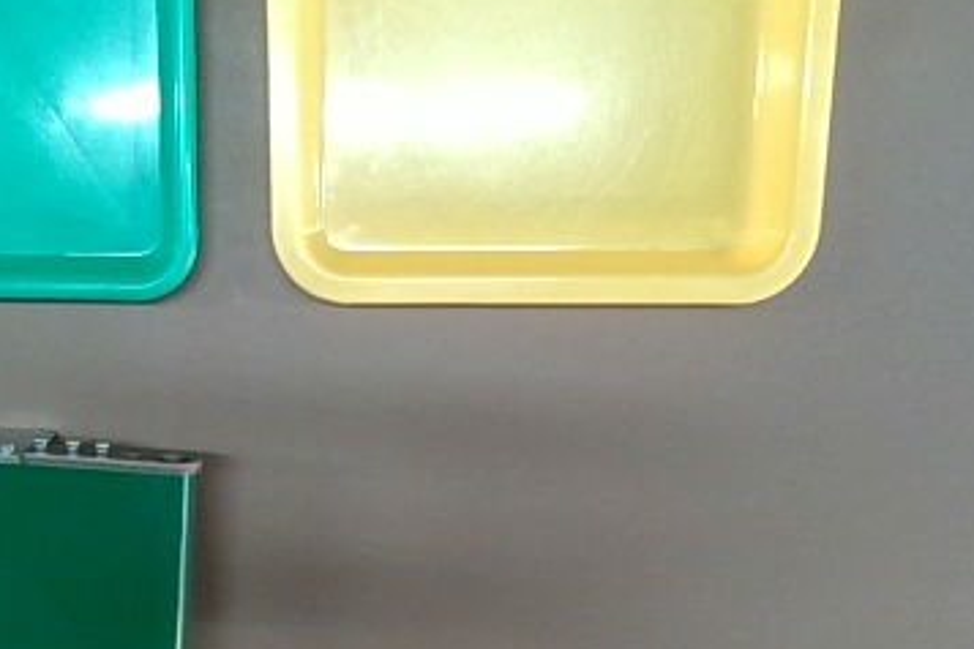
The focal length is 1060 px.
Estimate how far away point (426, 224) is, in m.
0.535
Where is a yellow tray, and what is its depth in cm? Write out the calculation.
Pixel: (552, 4)
Edges: (271, 49), (833, 49)
Size in the image = 833 - 271 = 562 px
True size ≈ 26.5 cm
Distance = focal length * true size / size in the image = 1060 * 26.5 / 562 = 50.0 cm
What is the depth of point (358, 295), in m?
0.521
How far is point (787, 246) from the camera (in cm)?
50.9
